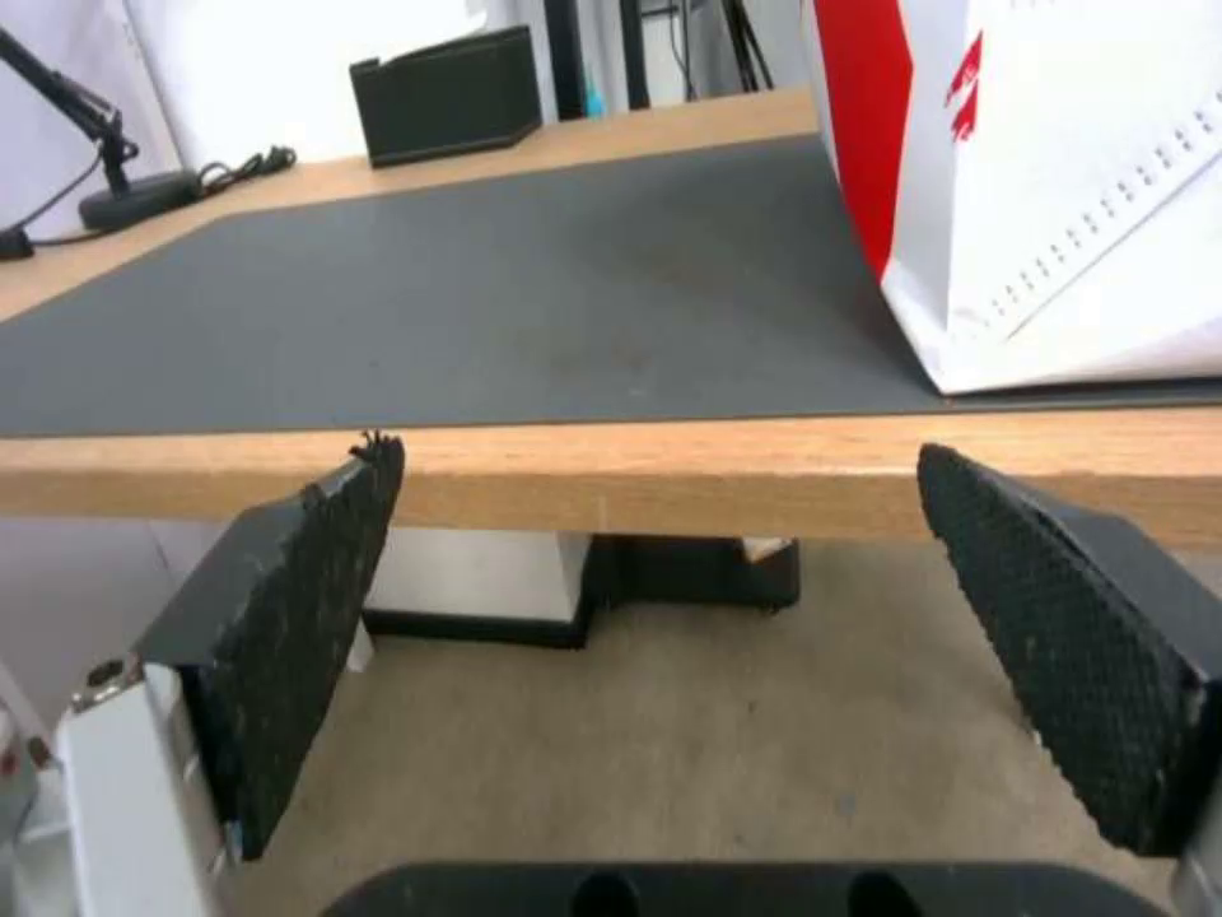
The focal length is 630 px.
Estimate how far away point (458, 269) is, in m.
0.444
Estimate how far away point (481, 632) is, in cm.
135.8
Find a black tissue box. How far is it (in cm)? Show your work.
Pixel: (456, 97)
Endpoints: (362, 120), (534, 81)
Size in pixels = √((534 - 362)² + (120 - 81)²) = 176 px
Real size ≈ 21.8 cm
Depth = focal length · real size / size in pixels = 630 · 21.8 / 176 = 78.0 cm
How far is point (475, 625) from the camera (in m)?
1.359
